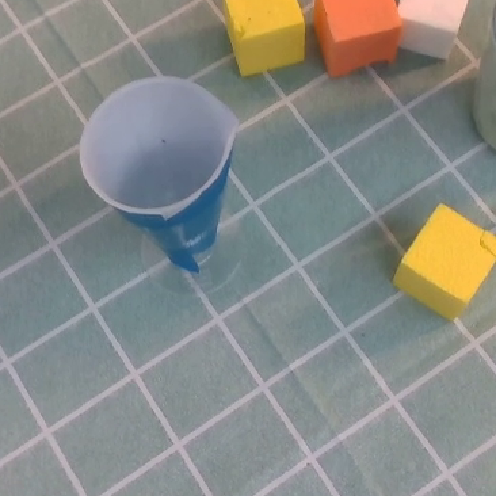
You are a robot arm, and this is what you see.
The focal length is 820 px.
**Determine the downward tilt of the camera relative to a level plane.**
71 degrees

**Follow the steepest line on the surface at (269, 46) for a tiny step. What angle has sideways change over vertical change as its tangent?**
2 degrees

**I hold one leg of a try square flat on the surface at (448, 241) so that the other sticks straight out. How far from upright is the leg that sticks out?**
0 degrees

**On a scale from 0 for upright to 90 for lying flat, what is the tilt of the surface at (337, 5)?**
90 degrees

